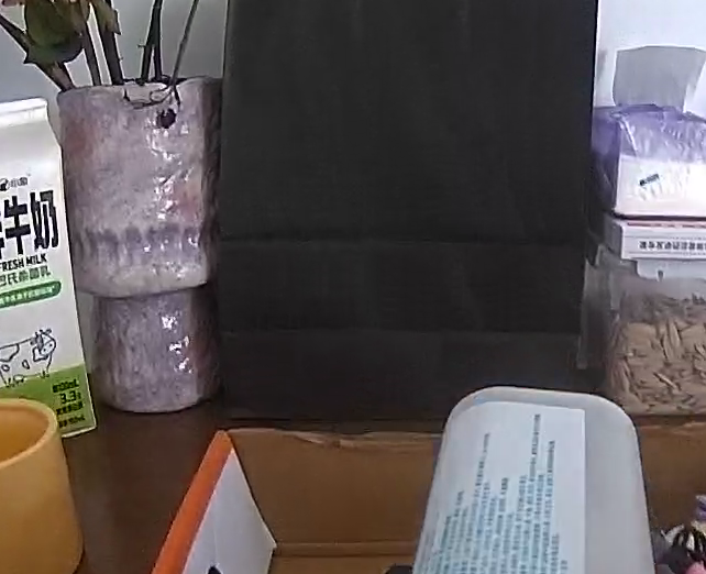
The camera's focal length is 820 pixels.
Q1. How do the open cardboard box at (363, 521) and the milk carton at (21, 265) compare, which is closer to the camera? Answer in JSON.
A1. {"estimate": "open cardboard box"}

Q2. How do point (484, 381) and point (272, 504) compare, which is closer to the camera? Answer in JSON.
A2. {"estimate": "point (272, 504)"}

Q3. How do the black paper bag at (411, 177) and point (59, 558) compare, which is closer to the camera? Answer in JSON.
A3. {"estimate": "point (59, 558)"}

Q4. Give me the depth of point (178, 322). Answer in inches. Roughly is fine. Answer in JSON.
A4. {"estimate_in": 23}

Q5. Tell me how far into the scene point (287, 330) sits, measured from the camera. Answer in inches. Roughly is fine. Answer in JSON.
A5. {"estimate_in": 23}

Q6. How far does the black paper bag at (411, 177) sit from point (59, 558) (inches)? Roughly is fine. Answer in JSON.
A6. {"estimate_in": 13}

